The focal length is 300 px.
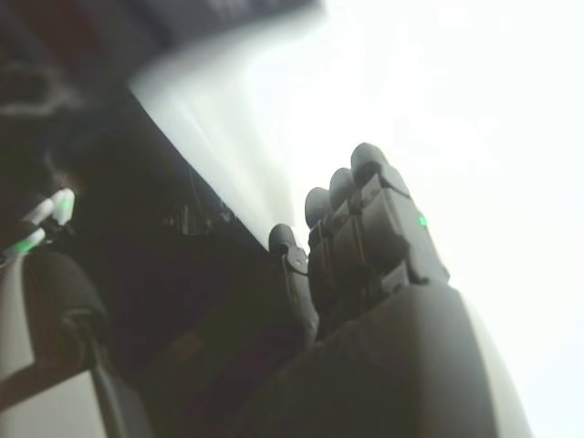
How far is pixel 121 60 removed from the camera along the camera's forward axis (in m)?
0.335

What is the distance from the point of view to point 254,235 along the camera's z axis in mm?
555
